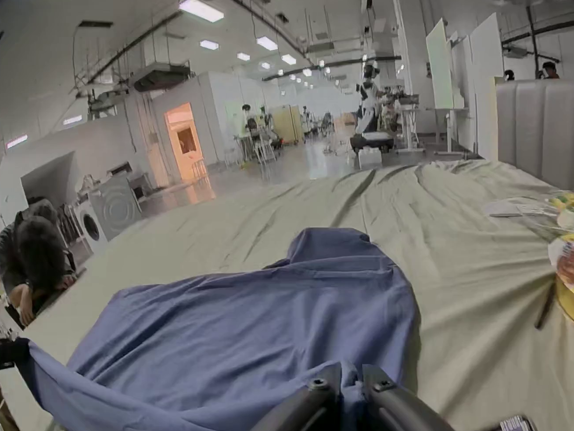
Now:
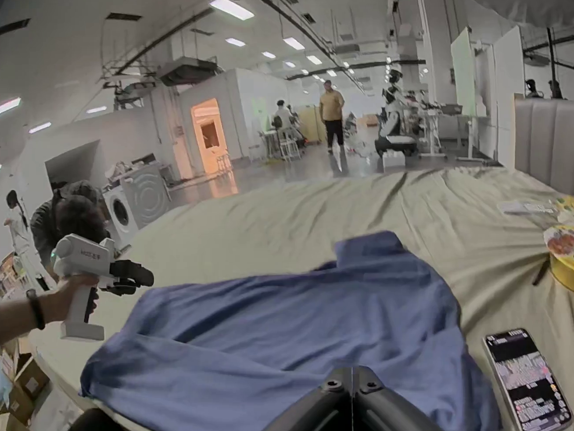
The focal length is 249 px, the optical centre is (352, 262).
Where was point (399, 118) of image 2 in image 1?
[374, 114]
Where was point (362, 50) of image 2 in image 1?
[337, 48]
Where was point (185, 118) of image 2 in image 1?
[160, 124]
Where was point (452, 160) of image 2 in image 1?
[431, 154]
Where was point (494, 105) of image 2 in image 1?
[472, 96]
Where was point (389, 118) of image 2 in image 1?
[364, 115]
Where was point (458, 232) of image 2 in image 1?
[432, 244]
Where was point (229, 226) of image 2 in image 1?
[174, 245]
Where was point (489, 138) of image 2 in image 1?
[468, 130]
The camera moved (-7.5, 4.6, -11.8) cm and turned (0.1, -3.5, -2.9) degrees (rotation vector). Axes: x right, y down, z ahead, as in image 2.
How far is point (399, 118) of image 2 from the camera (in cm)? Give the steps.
Same point in image 1: (374, 114)
Lens distortion: too large to triangulate
Estimated depth ≈ 366.3 cm
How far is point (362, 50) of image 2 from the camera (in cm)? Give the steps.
Same point in image 1: (337, 48)
Lens distortion: too large to triangulate
Estimated depth ≈ 534.2 cm
